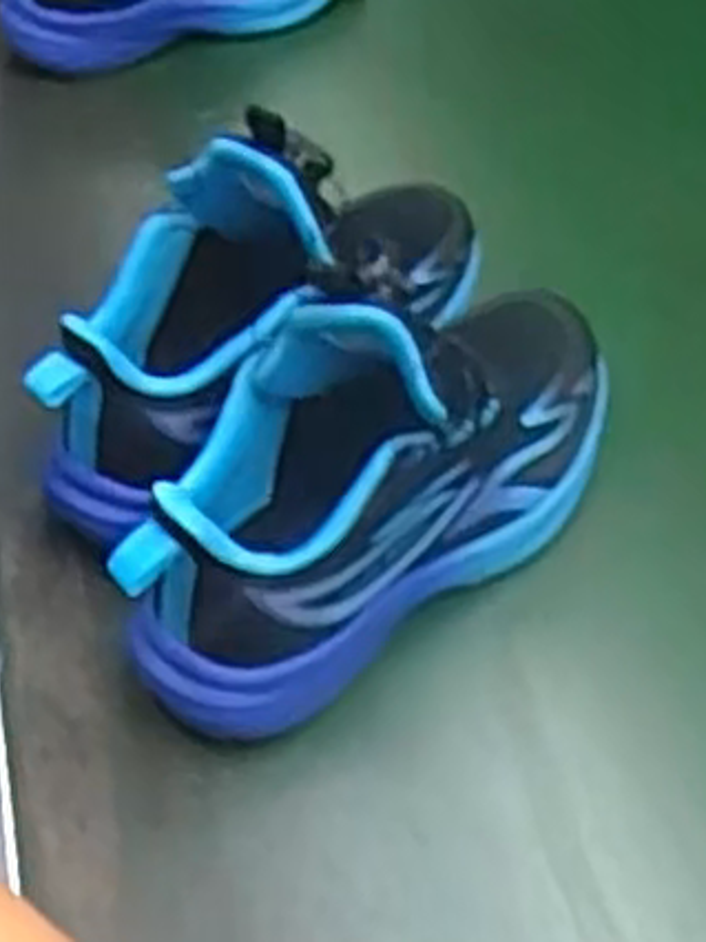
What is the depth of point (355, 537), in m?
0.57
